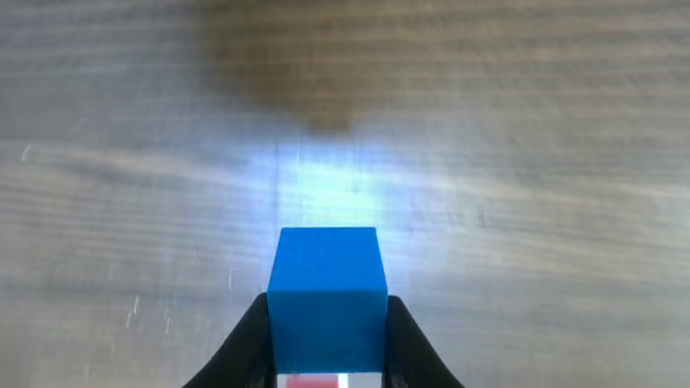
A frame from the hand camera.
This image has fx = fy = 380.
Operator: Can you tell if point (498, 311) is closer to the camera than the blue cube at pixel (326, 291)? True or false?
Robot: false
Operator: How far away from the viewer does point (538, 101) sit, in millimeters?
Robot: 164
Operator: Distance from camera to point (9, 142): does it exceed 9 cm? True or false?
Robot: true
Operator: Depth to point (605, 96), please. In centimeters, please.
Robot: 16.5
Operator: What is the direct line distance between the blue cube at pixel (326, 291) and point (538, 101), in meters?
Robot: 0.134
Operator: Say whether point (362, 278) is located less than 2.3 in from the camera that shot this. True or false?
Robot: false
